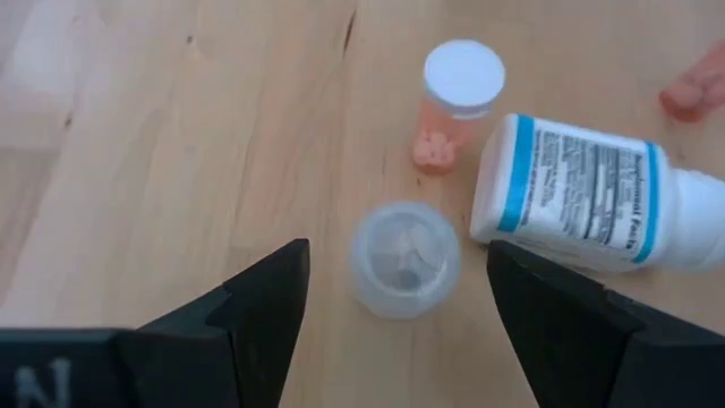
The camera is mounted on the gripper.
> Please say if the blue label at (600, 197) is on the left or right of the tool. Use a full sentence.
Aligning the TCP with the blue label at (600, 197) requires a shift to the right.
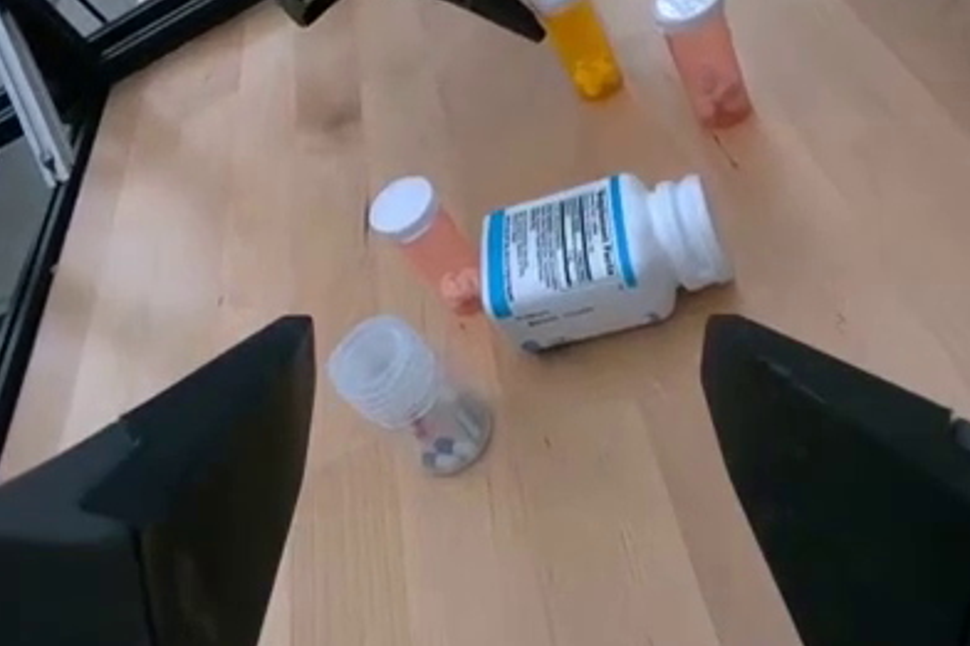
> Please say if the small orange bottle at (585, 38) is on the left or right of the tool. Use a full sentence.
Aligning the TCP with the small orange bottle at (585, 38) requires a shift to the right.
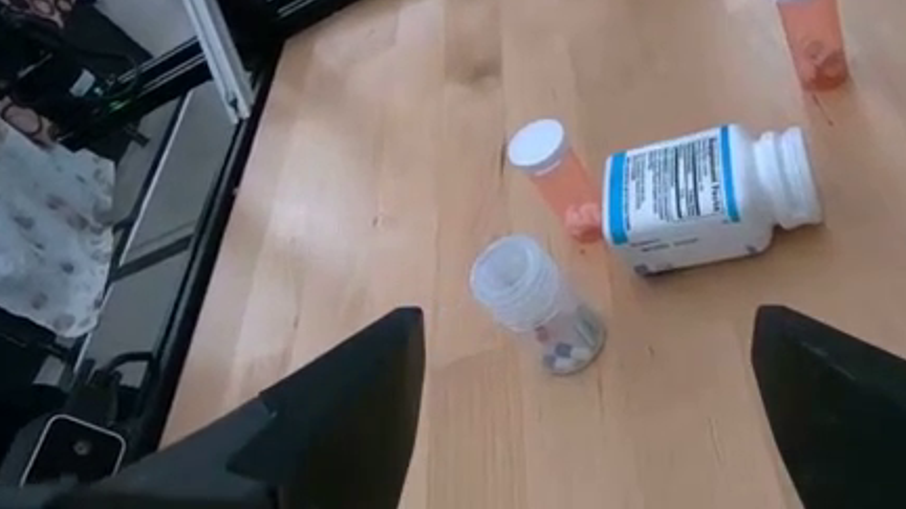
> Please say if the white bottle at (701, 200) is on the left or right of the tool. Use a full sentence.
Aligning the TCP with the white bottle at (701, 200) requires a shift to the right.
